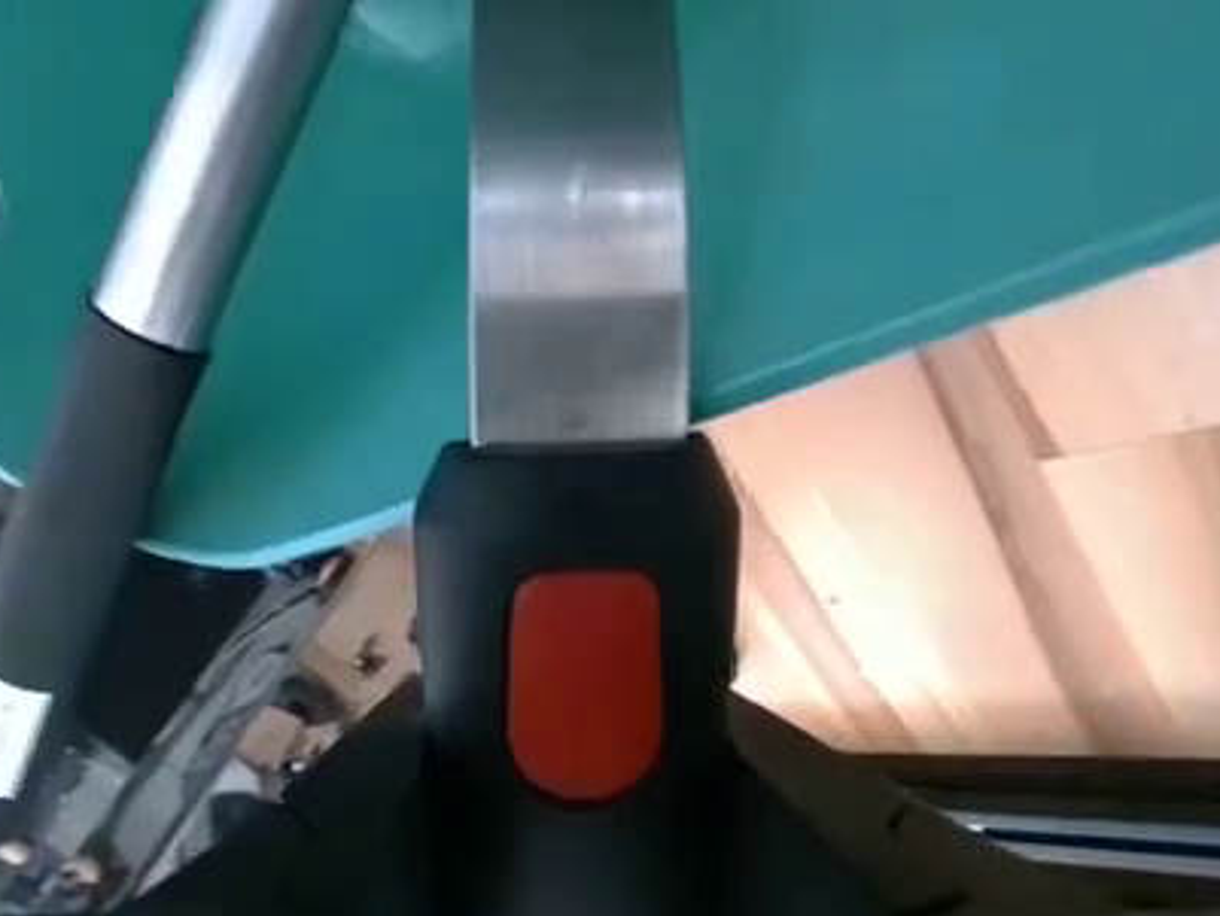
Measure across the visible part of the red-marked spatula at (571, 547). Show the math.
Real size ≈ 2.6 cm
Endpoints: (418, 547), (734, 547)
Apparent size = 734 − 418 = 316 px
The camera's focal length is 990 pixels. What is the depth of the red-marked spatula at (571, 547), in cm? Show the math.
Depth = focal length × real size / apparent size = 990 × 2.6 / 316 = 8.1 cm
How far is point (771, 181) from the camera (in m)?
0.090
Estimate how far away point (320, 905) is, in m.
0.060
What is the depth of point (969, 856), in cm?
6.5
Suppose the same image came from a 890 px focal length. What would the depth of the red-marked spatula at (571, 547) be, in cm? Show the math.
Depth = focal length × real size / apparent size = 890 × 2.6 / 316 = 7.3 cm
